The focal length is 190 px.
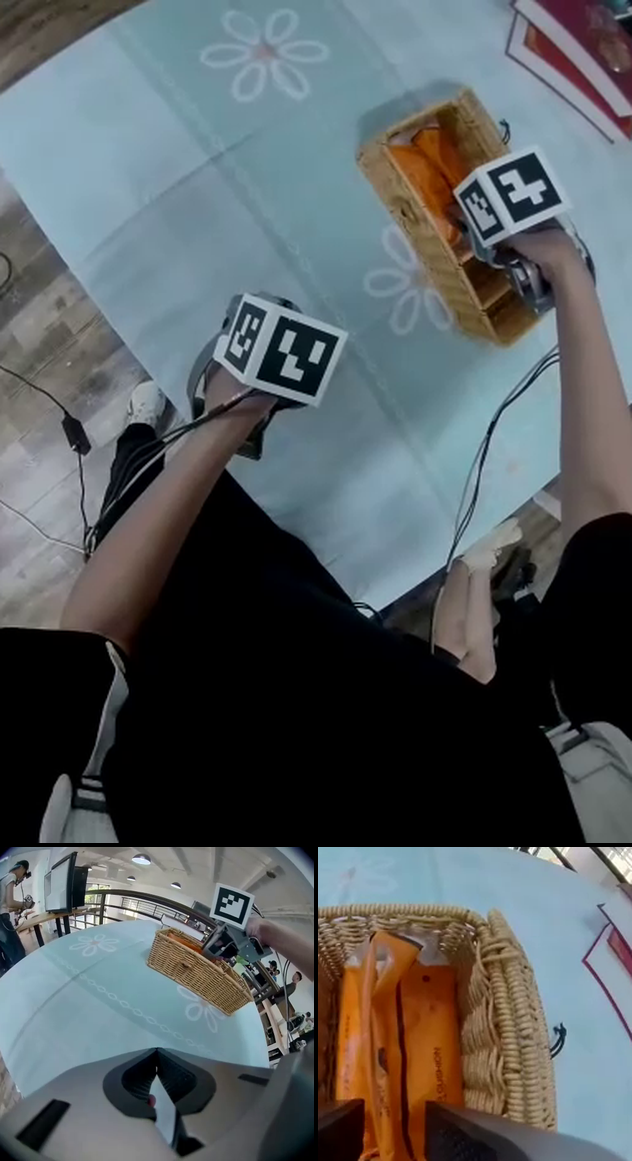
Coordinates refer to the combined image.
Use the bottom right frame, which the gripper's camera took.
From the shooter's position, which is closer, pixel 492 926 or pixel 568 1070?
pixel 492 926

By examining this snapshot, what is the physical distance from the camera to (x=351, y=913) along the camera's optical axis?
8.5 cm

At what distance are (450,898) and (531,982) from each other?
7.64 inches

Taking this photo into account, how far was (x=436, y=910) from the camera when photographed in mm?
105

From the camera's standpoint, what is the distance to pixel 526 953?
246 mm

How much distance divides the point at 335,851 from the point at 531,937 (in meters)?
0.36

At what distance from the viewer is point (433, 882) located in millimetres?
244

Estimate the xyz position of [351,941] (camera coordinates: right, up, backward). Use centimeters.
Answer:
(-7.8, 4.4, -10.2)

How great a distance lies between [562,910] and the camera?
0.32 metres

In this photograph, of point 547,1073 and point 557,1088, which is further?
point 557,1088

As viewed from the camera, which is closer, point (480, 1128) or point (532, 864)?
point (480, 1128)

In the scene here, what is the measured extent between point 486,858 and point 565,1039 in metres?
0.33

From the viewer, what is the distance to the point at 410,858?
0.25m

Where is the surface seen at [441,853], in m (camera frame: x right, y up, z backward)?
(-0.038, 0.263, -0.282)

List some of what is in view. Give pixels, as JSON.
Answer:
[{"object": "tissue pack", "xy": [402, 1050]}]

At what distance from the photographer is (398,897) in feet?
0.70

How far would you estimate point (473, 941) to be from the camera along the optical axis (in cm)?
11.6

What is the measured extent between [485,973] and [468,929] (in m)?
0.03
